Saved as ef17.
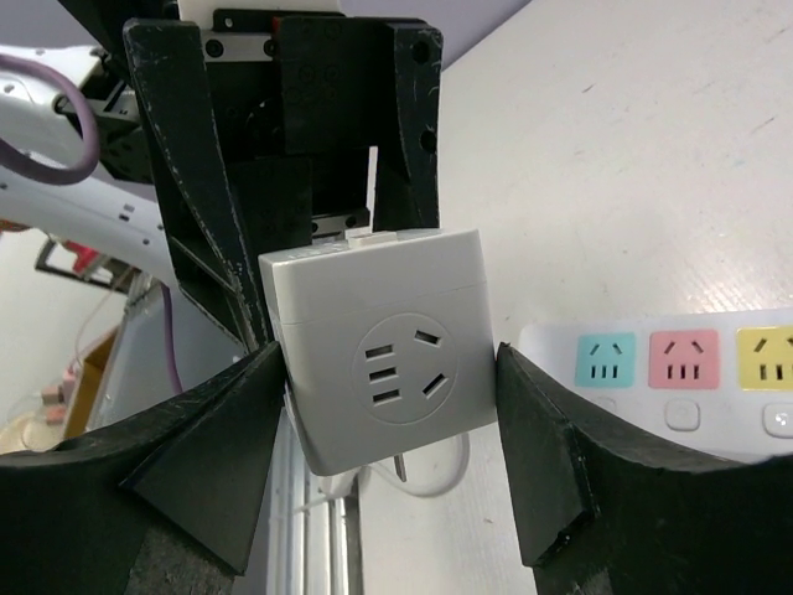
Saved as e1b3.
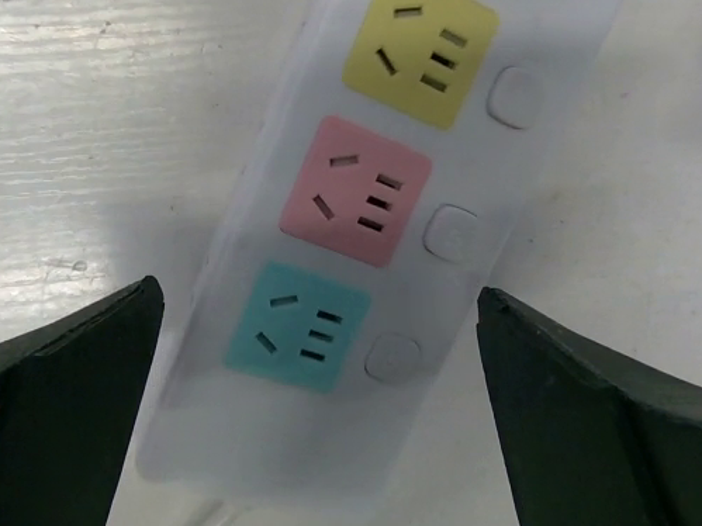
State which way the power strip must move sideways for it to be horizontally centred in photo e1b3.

left

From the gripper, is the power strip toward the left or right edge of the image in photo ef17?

right

